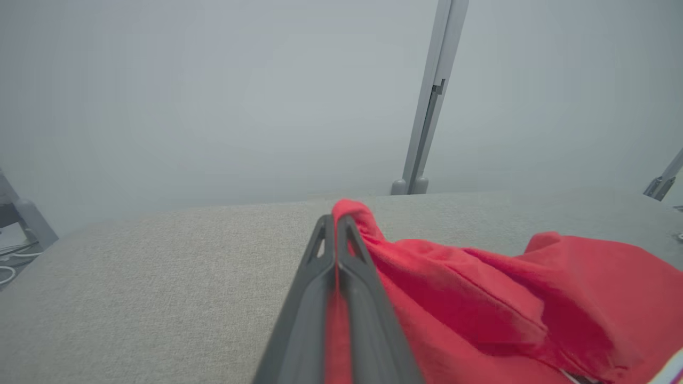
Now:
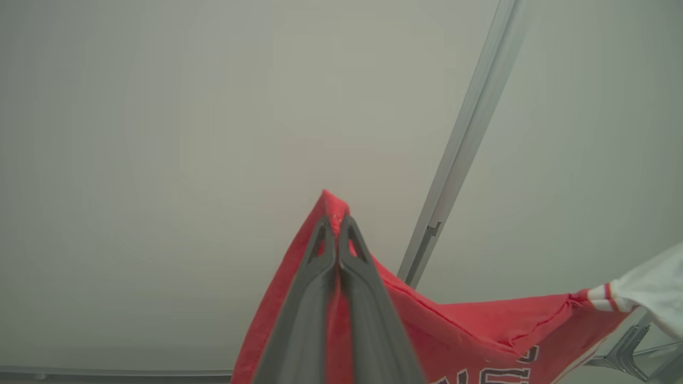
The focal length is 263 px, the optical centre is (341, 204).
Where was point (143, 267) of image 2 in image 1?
[232, 137]
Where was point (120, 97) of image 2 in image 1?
out of view
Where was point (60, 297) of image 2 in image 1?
[181, 170]
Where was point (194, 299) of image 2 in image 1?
[270, 161]
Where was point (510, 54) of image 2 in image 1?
out of view
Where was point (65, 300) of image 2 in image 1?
[185, 172]
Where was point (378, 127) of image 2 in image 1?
out of view
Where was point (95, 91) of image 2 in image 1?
out of view
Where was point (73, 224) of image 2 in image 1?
[180, 108]
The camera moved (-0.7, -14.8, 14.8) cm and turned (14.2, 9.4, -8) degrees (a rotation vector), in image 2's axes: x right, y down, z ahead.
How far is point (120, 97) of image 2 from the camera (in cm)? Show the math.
Match in image 1: out of view, so can't triangulate
Depth by eye: about 30.7 cm
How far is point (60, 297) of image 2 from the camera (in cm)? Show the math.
Match in image 1: (181, 170)
Lens distortion: too large to triangulate
Depth by eye: about 40.6 cm
